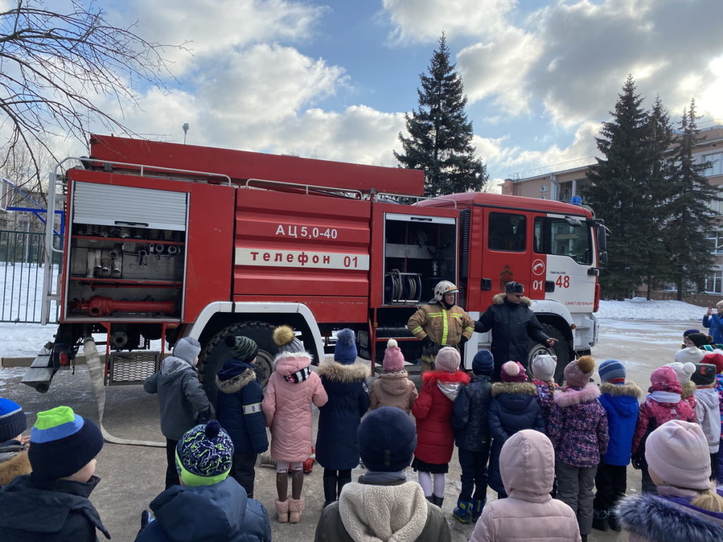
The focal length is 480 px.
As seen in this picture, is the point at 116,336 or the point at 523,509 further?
the point at 116,336

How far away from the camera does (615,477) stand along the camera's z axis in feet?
11.9

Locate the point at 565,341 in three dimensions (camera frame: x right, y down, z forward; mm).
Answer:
(3070, 1055, 7238)

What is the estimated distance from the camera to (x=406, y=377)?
12.4 ft

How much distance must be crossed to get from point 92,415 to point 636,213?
95.9 ft

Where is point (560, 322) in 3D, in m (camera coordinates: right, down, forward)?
(3.01, 0.79, 7.30)

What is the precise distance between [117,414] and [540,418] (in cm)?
487

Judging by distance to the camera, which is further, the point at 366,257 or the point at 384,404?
the point at 366,257

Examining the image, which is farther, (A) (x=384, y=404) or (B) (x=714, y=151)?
(B) (x=714, y=151)

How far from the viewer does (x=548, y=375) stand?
3602mm

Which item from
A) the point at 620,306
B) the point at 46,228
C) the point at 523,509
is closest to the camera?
the point at 523,509

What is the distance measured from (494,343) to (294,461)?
2.96m

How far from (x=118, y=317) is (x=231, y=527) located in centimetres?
442

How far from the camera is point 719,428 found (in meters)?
3.74

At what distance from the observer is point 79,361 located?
8.20 meters

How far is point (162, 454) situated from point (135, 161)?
3.26 m

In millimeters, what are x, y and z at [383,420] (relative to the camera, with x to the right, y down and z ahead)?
(86, 599, 1935)

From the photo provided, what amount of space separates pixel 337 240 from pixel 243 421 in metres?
3.14

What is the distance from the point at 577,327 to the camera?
7.56m

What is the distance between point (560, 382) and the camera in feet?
24.2

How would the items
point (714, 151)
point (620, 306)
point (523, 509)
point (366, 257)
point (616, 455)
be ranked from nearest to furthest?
point (523, 509)
point (616, 455)
point (366, 257)
point (620, 306)
point (714, 151)

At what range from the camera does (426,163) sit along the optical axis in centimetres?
2289

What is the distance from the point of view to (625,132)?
27828 millimetres
